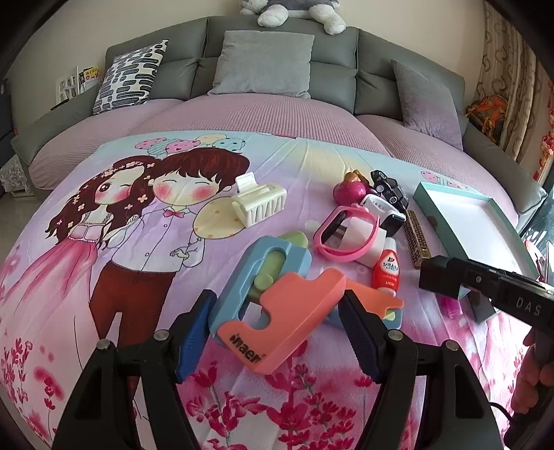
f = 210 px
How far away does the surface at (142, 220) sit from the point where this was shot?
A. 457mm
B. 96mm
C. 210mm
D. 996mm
C
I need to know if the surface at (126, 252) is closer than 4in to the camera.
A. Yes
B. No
B
